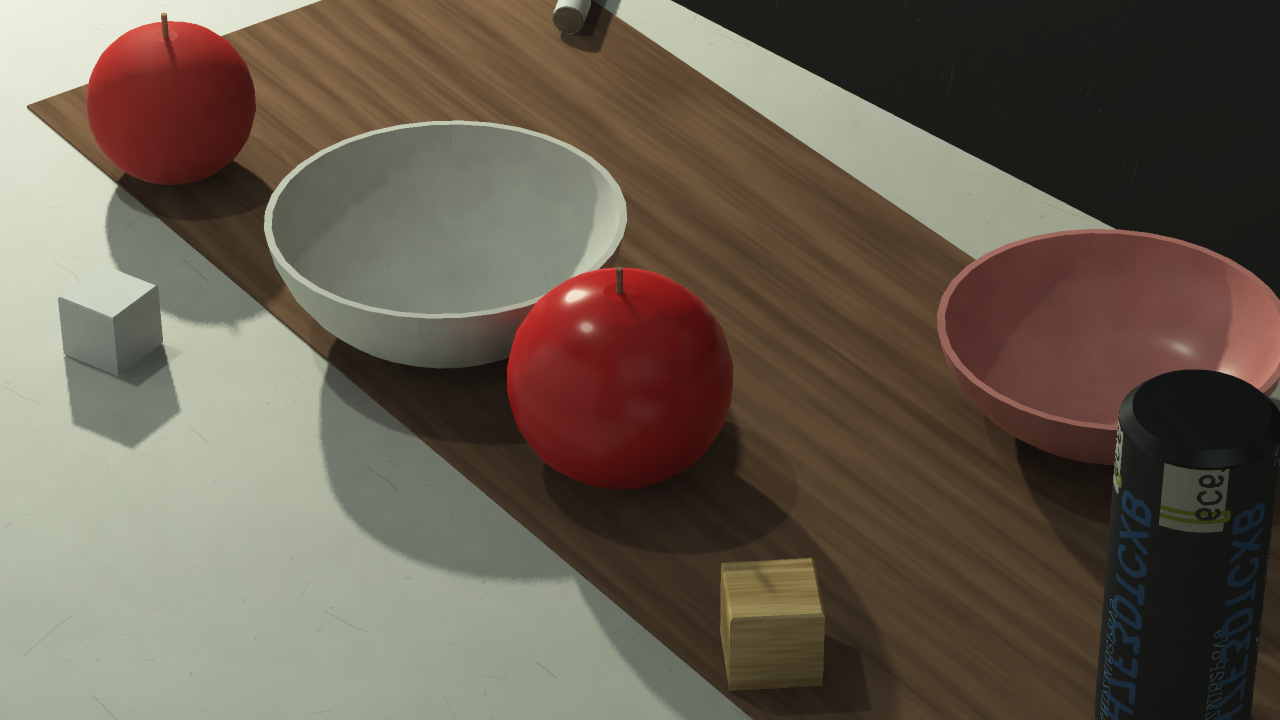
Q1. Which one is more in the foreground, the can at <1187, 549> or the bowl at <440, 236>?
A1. Looks like the can.

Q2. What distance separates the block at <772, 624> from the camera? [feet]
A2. Maybe 4.4 feet.

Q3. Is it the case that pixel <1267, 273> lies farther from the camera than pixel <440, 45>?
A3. Yep.

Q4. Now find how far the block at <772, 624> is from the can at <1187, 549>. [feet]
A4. The distance is about 0.5 feet.

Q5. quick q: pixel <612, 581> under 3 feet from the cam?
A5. Nope.

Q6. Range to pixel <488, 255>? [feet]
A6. The depth is 5.2 feet.

